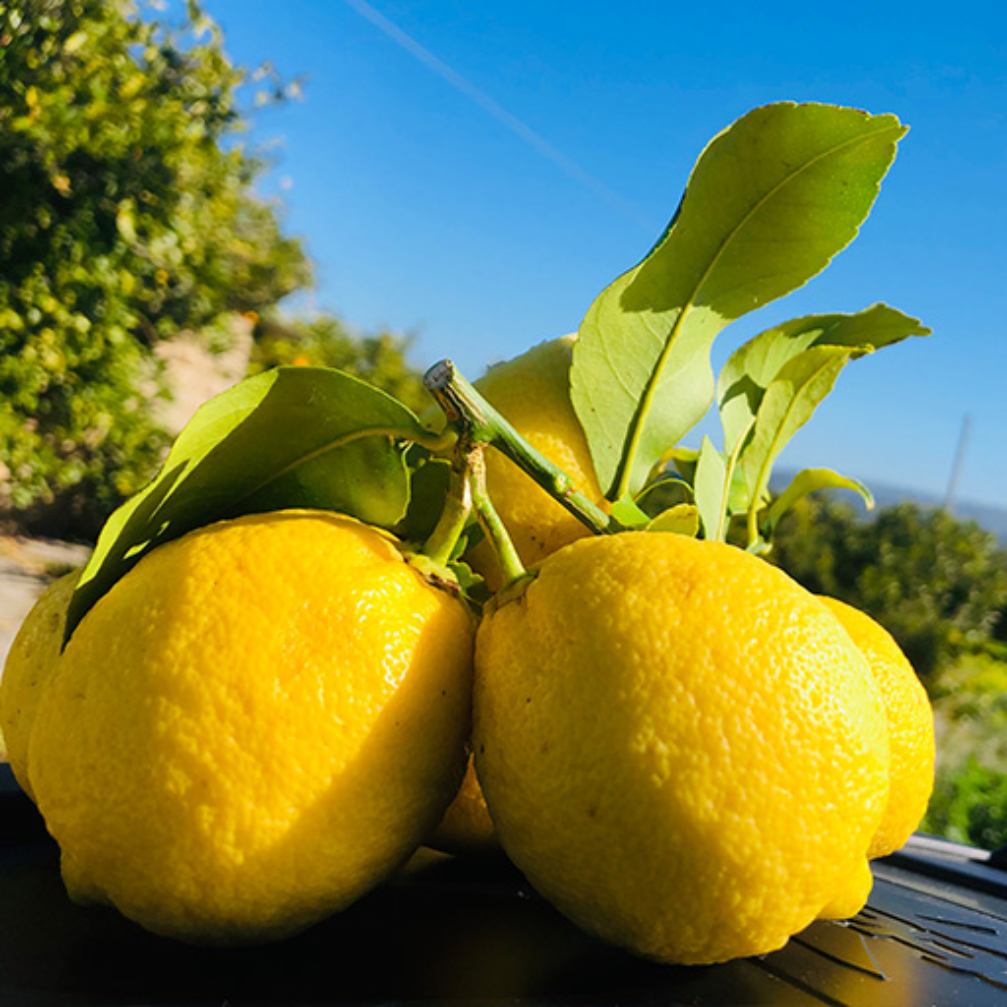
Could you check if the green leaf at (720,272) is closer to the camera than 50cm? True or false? True.
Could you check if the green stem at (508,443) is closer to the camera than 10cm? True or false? False.
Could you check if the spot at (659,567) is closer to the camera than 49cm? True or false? True.
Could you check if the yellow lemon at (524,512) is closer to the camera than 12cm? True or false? False.
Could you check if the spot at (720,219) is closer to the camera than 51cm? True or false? True.
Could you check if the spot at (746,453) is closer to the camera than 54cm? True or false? True.
